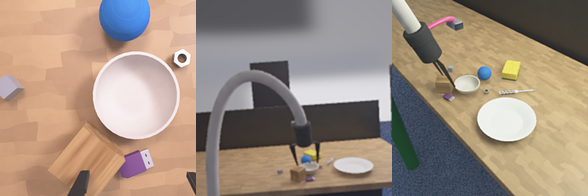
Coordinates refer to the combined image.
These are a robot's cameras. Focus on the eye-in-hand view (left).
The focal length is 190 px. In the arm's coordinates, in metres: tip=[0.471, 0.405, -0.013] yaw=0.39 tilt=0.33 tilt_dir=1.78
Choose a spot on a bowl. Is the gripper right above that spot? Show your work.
Bowl: pixel (136, 95)
Going straight down, the gripper lands at: (127, 150)
Error right in the image ≈ 0.008 m
Error up in the image ≈ 0.070 m
Image right, in the arm's axes = (cos(yaw), sin(yaw)) = (cos(0.39), sin(0.39)) = (0.925, 0.380)
Image up, in the arm's axes = (-sin(yaw), cos(yaw)) = (-0.380, 0.925)
Move = error right × image right + error up × image up = 0.008 × (0.925, 0.380) + 0.070 × (-0.380, 0.925) = (-0.019, 0.068) m
New position = tip + move = (0.471, 0.405) + (-0.019, 0.068) = (0.452, 0.473) m
Length of the move = √((-0.019)² + 0.068²) = 0.071 m
Lined up (within 0.02 m)? 0.071 ≥ 0.02, so no
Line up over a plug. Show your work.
Plug: pixel (136, 163)
Going straight down, the gripper lands at: (127, 150)
Error right in the image ≈ 0.009 m
Error up in the image ≈ -0.013 m
Image right, in the arm's axes = (cos(yaw), sin(yaw)) = (cos(0.39), sin(0.39)) = (0.925, 0.380)
Image up, in the arm's axes = (-sin(yaw), cos(yaw)) = (-0.380, 0.925)
Move = error right × image right + error up × image up = 0.009 × (0.925, 0.380) + (-0.013) × (-0.380, 0.925) = (0.013, -0.009) m
New position = tip + move = (0.471, 0.405) + (0.013, -0.009) = (0.484, 0.396) m
Length of the move = √(0.013² + (-0.009)²) = 0.016 m
Lined up already (within 0.02 m)? 0.016 < 0.02, so yes
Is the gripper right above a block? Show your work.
Block: pixel (90, 157)
Going straight down, the gripper lands at: (127, 150)
Error right in the image ≈ -0.044 m
Error up in the image ≈ 0.008 m, after correcting for the viewing angle (in raw pixels, the point is below the landing spot)
Image right, in the arm's axes = (cos(yaw), sin(yaw)) = (cos(0.39), sin(0.39)) = (0.925, 0.380)
Image up, in the arm's axes = (-sin(yaw), cos(yaw)) = (-0.380, 0.925)
Move = error right × image right + error up × image up = -0.044 × (0.925, 0.380) + 0.008 × (-0.380, 0.925) = (-0.044, -0.009) m
New position = tip + move = (0.471, 0.405) + (-0.044, -0.009) = (0.427, 0.396) m
Length of the move = √((-0.044)² + (-0.009)²) = 0.045 m
Lined up (within 0.02 m)? 0.045 ≥ 0.02, so no
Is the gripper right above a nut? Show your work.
Nut: pixel (184, 56)
Going straight down, the gripper lands at: (127, 150)
Error right in the image ≈ 0.069 m
Error up in the image ≈ 0.120 m
Image right, in the arm's axes = (cos(yaw), sin(yaw)) = (cos(0.39), sin(0.39)) = (0.925, 0.380)
Image up, in the arm's axes = (-sin(yaw), cos(yaw)) = (-0.380, 0.925)
Move = error right × image right + error up × image up = 0.069 × (0.925, 0.380) + 0.120 × (-0.380, 0.925) = (0.018, 0.137) m
New position = tip + move = (0.471, 0.405) + (0.018, 0.137) = (0.489, 0.542) m
Length of the move = √(0.018² + 0.137²) = 0.138 m
Lined up (within 0.02 m)? 0.138 ≥ 0.02, so no
